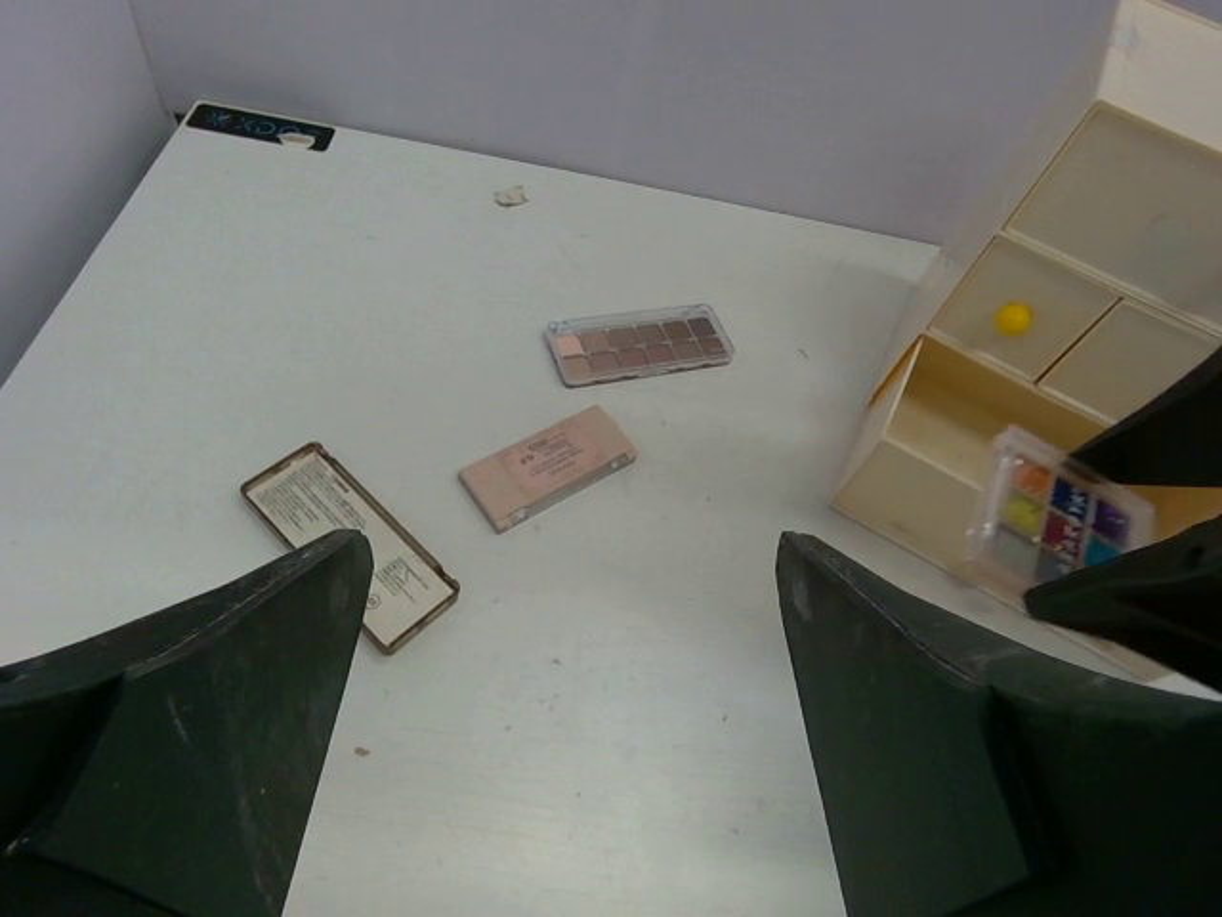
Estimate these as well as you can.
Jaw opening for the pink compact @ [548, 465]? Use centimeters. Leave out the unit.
4.3

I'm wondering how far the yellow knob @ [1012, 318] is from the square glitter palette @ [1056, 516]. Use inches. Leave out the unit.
7.2

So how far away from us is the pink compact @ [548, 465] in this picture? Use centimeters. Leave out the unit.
45.9

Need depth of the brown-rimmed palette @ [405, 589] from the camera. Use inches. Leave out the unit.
15.6

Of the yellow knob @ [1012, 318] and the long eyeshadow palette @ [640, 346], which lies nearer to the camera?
yellow knob

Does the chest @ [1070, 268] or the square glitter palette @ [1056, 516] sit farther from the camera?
chest

